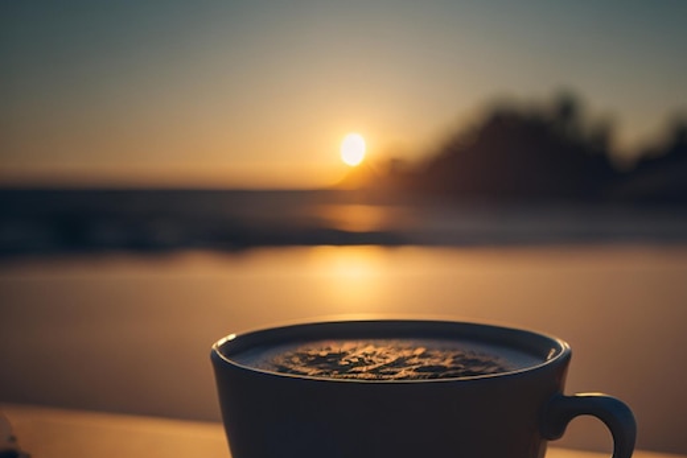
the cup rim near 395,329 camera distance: 0.384 m
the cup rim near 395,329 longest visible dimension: 0.103 m
